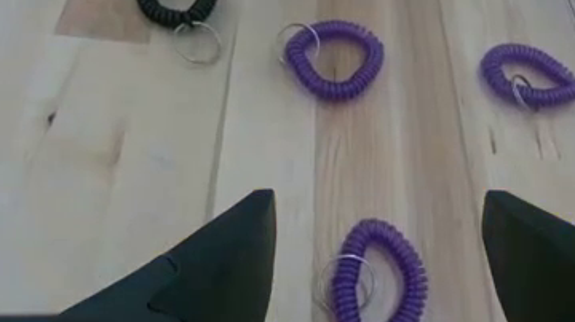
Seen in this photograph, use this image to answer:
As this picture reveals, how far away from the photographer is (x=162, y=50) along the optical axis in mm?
262

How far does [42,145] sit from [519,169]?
222 millimetres

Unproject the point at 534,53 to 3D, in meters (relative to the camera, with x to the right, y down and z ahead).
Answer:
(0.140, -0.061, 0.280)

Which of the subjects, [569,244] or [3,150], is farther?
[3,150]

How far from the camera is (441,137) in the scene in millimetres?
255

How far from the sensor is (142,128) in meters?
0.240

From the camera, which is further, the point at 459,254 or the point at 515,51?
the point at 515,51

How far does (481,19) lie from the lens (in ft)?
0.982

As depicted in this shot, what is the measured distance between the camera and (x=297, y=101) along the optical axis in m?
0.256

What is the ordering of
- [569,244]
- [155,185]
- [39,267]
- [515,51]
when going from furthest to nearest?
[515,51], [155,185], [39,267], [569,244]

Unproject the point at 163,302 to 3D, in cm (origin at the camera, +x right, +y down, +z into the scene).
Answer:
(-1.4, 1.7, 6.4)

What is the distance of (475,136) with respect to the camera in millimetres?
257

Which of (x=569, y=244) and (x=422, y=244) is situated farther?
(x=422, y=244)

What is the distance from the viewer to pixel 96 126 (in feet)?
0.782

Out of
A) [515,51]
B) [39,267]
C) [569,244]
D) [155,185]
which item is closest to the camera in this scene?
[569,244]

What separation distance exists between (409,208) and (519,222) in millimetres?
150

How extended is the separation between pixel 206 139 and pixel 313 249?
0.070 m

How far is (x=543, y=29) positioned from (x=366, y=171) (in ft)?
0.524

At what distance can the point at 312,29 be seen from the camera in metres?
0.269

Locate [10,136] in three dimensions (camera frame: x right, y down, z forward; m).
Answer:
(-0.118, -0.011, 0.232)

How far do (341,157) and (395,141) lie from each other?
0.030 m

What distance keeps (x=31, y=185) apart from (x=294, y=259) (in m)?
0.112

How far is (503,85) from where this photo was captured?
26.9 cm
